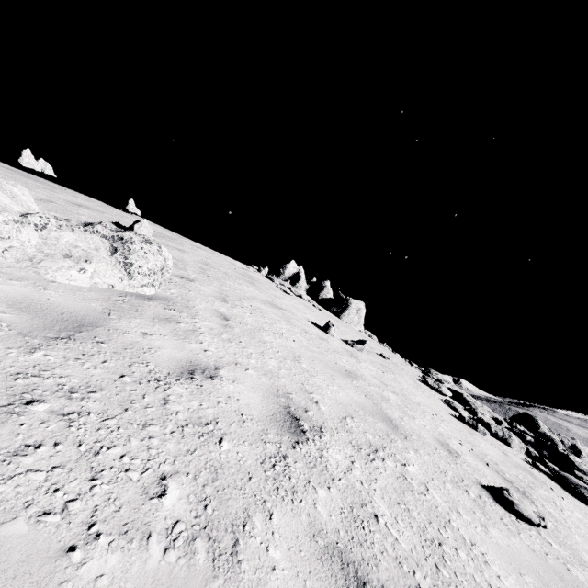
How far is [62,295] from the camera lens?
3.13 m

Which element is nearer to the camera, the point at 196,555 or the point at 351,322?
the point at 196,555

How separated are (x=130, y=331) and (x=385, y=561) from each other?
2.90 m

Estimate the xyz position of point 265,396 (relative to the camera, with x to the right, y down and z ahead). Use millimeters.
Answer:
(-306, 1085, 3113)

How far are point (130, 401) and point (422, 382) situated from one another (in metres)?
11.3

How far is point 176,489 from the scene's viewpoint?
1.53 m

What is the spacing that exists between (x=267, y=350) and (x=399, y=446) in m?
2.27

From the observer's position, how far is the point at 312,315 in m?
13.2

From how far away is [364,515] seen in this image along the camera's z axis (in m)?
2.03

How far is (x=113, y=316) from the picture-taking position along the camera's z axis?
10.6 ft

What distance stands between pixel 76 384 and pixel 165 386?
629 millimetres

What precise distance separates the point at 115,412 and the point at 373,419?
332cm

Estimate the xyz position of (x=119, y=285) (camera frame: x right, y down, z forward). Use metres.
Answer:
(-2.42, -0.12, 4.08)

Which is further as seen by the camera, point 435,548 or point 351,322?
point 351,322

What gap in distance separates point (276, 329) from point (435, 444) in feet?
11.7

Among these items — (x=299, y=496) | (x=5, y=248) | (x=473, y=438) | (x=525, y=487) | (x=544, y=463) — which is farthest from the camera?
(x=544, y=463)

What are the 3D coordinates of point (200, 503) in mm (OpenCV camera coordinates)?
(-482, 1081, 1521)

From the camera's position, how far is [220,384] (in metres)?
2.90

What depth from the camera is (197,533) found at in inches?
53.6

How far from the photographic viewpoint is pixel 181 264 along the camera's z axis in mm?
8312

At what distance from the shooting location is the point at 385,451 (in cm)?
323

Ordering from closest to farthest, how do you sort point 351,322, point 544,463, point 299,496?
point 299,496 → point 544,463 → point 351,322

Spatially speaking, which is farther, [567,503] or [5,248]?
[567,503]
